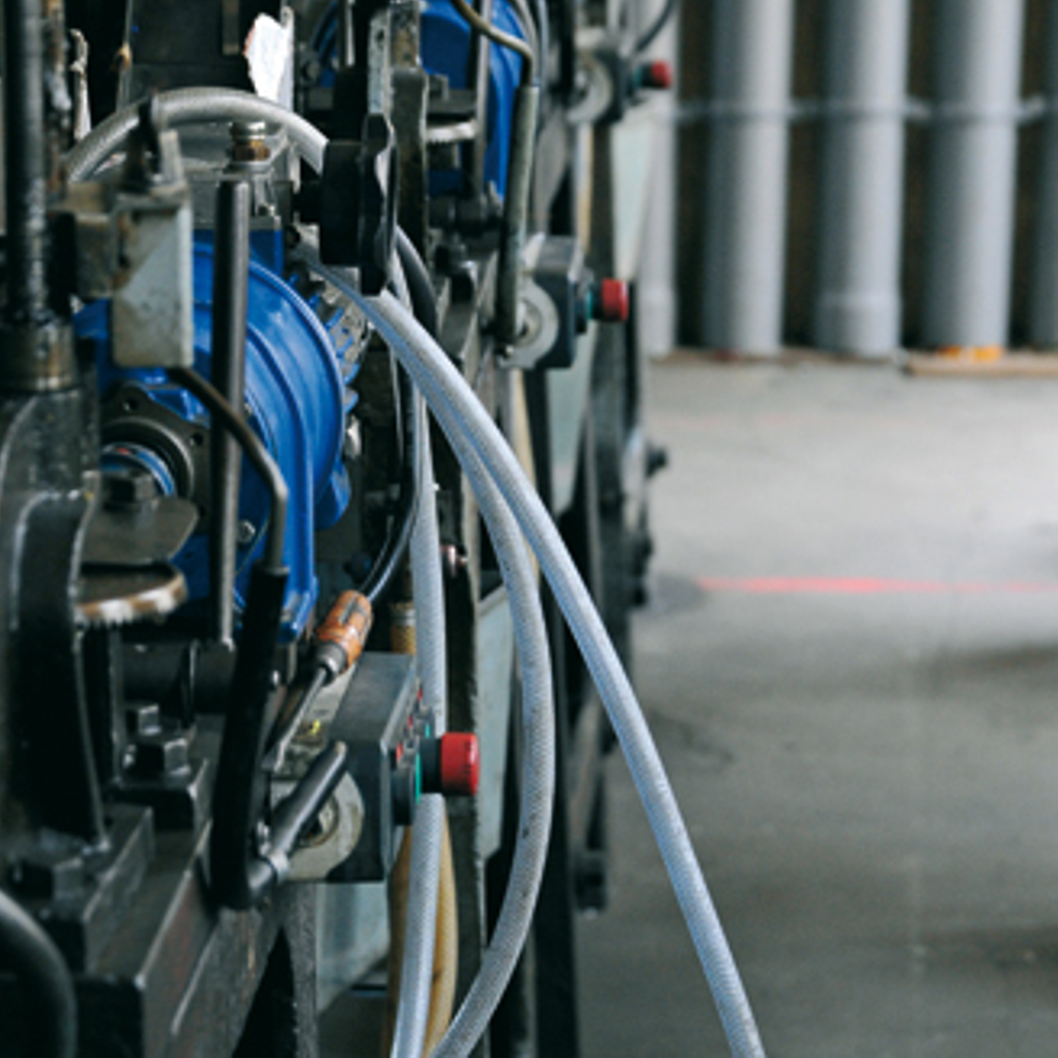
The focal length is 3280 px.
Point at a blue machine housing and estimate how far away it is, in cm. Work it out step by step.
Location: (275, 414)
Opposite edges: (208, 233), (295, 637)
Size in the image = √((295 - 208)² + (637 - 233)²) = 413 px
Actual size ≈ 28.2 cm
Depth = focal length × actual size / size in the image = 3280 × 28.2 / 413 = 224.0 cm
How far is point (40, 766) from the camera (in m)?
1.95
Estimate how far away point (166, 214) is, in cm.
196.9
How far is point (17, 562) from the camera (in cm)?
193.9
